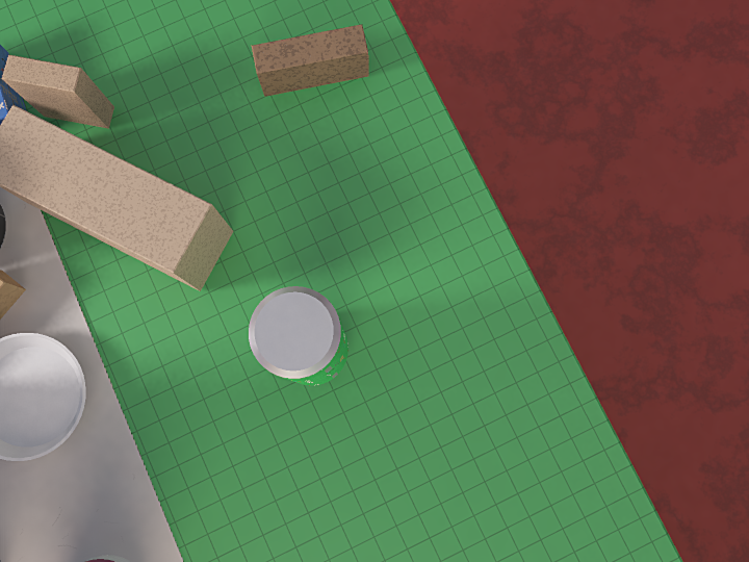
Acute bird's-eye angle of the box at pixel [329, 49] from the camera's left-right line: 12 deg
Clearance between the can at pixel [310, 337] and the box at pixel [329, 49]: 175 millimeters
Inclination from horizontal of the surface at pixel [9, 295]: 90 deg
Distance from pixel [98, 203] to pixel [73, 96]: 90 millimeters
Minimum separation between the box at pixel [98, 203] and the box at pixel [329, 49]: 106 millimeters
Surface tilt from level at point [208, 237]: 90 deg
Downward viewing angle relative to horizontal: 80 deg
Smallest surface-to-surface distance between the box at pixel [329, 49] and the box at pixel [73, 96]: 116 millimeters
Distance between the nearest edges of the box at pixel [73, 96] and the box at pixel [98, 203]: 20 millimeters
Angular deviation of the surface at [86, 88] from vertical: 0 deg
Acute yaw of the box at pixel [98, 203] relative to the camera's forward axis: 63 deg
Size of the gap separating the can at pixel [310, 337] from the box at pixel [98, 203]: 68 millimeters
